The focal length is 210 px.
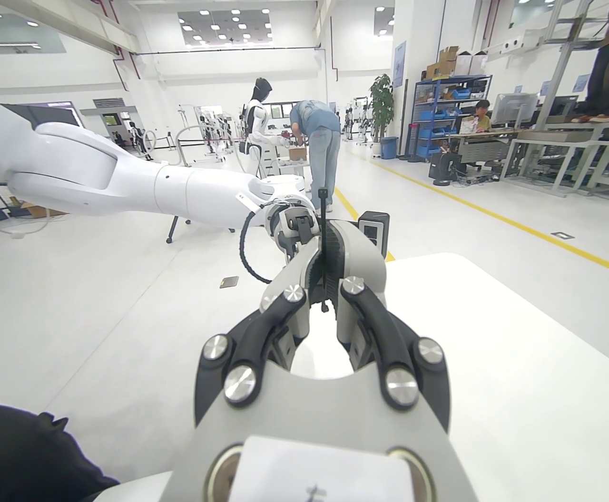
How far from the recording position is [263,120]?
8.230ft

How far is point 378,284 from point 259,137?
289.6 centimetres

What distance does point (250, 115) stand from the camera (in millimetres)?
2475

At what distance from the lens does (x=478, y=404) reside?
326 mm

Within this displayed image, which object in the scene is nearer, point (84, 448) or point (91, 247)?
point (84, 448)

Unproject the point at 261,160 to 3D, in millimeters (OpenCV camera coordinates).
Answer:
(-874, -1068, 3030)

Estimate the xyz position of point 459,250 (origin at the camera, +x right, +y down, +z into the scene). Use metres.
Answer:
(1.187, 0.134, 1.830)

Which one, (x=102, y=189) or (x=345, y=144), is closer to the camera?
(x=102, y=189)

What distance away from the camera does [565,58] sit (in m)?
2.832

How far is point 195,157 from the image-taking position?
494.4 centimetres

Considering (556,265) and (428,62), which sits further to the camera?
(428,62)

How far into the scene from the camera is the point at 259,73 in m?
5.598

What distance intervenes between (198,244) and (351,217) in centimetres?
171.7

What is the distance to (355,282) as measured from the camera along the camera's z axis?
0.086 meters

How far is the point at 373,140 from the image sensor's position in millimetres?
5669

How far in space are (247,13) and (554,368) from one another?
7.646 meters

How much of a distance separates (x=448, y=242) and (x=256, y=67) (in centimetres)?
642.8
